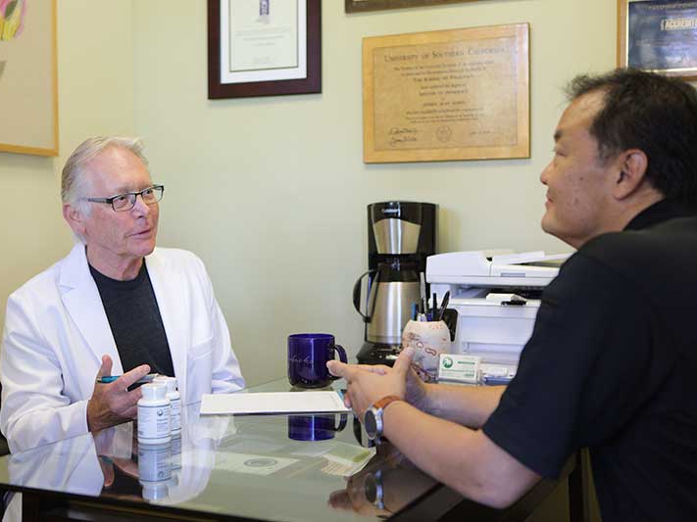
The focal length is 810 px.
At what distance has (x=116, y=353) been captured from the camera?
200cm

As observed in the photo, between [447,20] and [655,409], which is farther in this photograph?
[447,20]

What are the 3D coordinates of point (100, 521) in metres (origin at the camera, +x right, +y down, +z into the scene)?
(-0.36, 0.38, 1.18)

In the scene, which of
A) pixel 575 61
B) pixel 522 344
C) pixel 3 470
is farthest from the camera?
pixel 575 61

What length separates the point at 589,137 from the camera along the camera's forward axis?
4.03 ft

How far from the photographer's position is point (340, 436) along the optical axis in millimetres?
1467

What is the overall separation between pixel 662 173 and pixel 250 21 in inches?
84.4

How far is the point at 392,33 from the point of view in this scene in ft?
9.23

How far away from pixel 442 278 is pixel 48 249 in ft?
4.41

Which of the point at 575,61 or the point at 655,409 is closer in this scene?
the point at 655,409

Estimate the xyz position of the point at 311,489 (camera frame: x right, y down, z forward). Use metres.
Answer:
(-0.05, 0.32, 1.14)

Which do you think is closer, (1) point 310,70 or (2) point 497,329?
(2) point 497,329

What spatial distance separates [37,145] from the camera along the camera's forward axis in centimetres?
263

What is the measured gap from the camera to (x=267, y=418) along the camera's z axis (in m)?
1.61

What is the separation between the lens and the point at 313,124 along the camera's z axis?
9.61 feet

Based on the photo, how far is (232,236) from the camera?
3051mm

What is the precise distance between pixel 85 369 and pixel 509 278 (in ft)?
3.70

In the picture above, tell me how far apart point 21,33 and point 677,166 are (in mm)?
2132

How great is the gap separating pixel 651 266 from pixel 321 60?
2.07 meters

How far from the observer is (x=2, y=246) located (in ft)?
8.26

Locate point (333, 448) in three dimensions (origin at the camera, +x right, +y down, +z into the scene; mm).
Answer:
(-25, 319, 1380)

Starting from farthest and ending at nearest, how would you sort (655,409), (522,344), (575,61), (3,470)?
(575,61) > (522,344) > (3,470) > (655,409)

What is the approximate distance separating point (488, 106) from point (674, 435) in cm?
184
